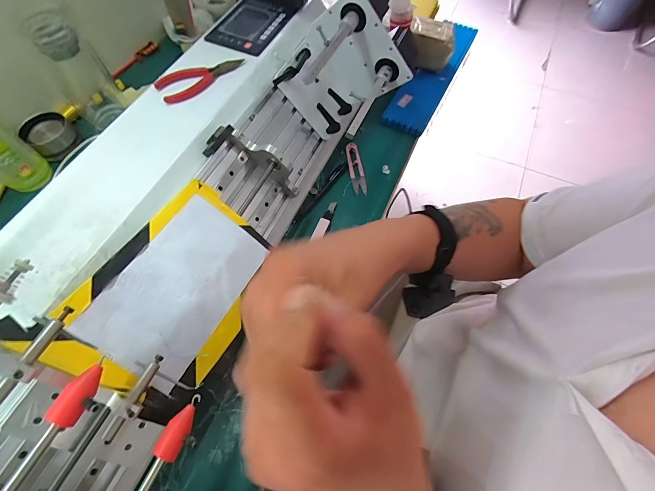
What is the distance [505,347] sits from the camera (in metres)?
0.303

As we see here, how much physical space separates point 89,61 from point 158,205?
0.321m

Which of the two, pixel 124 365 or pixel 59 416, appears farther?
pixel 124 365

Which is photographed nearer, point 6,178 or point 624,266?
point 624,266

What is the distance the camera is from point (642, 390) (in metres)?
0.189

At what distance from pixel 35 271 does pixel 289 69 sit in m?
0.373

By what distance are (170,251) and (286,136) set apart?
0.254m

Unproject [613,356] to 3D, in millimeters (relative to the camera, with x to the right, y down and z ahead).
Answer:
(177, 69, 208)

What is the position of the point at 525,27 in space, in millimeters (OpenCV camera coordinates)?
(1205, -1326, 2013)

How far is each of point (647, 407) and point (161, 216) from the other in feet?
1.315

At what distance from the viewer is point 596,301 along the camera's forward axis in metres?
0.242

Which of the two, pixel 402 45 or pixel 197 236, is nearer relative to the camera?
pixel 197 236

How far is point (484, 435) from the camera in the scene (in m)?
0.283

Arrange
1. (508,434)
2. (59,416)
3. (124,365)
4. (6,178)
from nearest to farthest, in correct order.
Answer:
(59,416) < (508,434) < (124,365) < (6,178)

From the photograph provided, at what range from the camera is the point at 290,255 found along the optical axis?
0.908ft

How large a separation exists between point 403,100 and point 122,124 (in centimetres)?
45.9

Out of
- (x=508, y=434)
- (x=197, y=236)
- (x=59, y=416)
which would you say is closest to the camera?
(x=59, y=416)

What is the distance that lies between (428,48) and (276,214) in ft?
1.449

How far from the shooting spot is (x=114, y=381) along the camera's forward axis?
300mm

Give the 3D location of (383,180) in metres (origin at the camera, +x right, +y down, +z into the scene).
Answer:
(0.092, -0.107, 0.544)

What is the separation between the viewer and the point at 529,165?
1963 millimetres

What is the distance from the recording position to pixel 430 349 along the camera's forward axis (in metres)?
0.426

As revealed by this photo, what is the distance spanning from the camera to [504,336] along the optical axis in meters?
0.315
